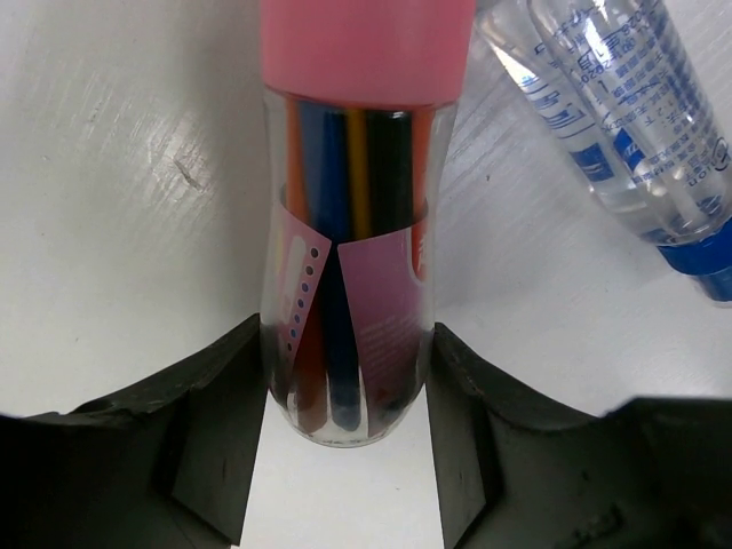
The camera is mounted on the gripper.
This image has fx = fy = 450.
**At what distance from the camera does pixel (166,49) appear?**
approximately 10.6 centimeters

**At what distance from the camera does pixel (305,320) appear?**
approximately 11.3 centimeters

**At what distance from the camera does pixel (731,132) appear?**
approximately 13.6 centimeters

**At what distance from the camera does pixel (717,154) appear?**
approximately 11.0 centimeters

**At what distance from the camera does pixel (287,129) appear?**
approximately 10.0 centimeters

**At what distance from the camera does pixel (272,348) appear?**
approximately 12.3 centimeters

